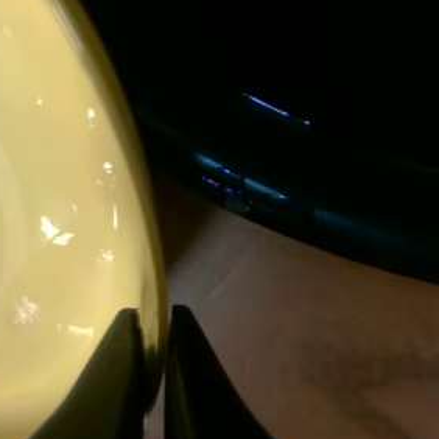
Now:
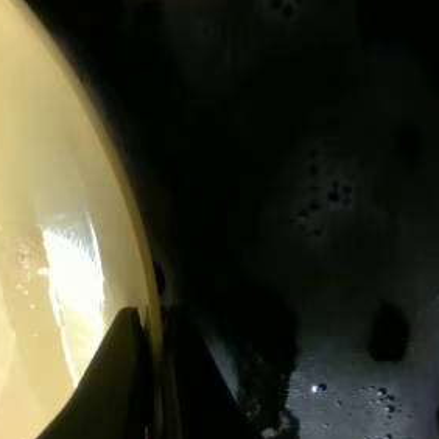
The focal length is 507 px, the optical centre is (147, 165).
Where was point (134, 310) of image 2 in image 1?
on the gripper
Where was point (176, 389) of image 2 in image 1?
on the gripper
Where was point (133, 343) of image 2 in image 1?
on the gripper
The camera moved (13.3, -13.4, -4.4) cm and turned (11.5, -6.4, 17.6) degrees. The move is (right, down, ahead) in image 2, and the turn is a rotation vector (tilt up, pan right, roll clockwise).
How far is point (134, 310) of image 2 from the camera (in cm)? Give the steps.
Match in image 1: it moves with the camera, so can't triangulate
Estimated depth ≈ 9.0 cm
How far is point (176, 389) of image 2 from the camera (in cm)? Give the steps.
Match in image 1: it moves with the camera, so can't triangulate
Estimated depth ≈ 6.4 cm
